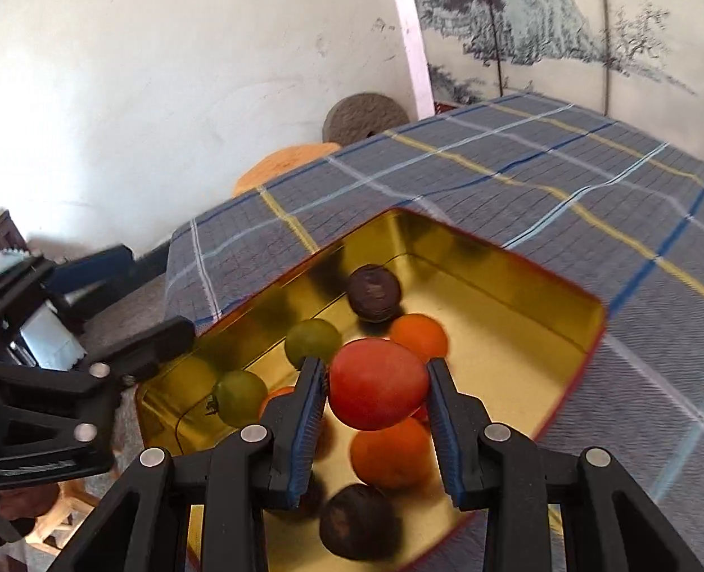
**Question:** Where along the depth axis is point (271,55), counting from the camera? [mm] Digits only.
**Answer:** 1277

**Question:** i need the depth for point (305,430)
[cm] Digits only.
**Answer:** 8.3

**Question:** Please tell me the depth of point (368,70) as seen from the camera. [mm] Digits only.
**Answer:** 1482

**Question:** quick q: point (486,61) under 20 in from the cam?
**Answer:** No.

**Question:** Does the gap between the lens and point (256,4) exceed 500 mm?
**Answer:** Yes.

